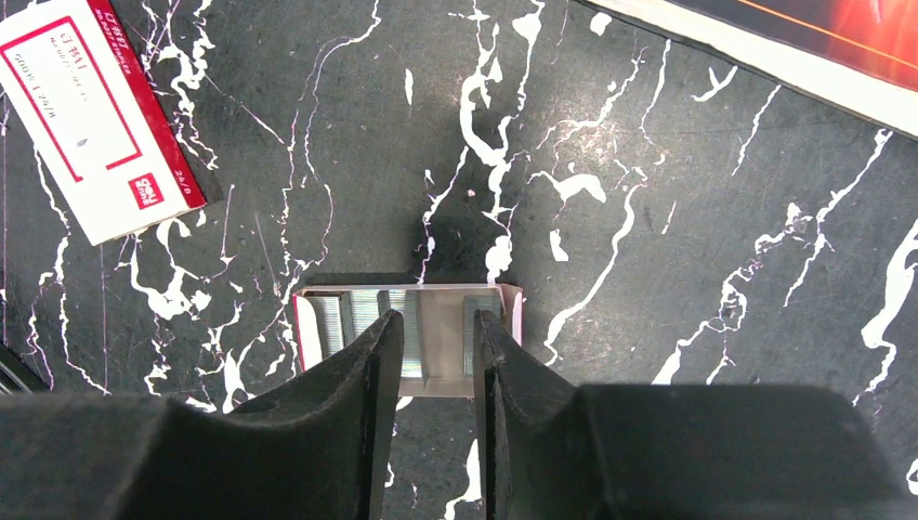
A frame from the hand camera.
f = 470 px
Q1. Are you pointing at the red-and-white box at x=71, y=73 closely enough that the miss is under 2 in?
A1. no

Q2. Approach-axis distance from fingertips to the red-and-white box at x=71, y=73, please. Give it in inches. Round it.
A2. That'd be 2 in.

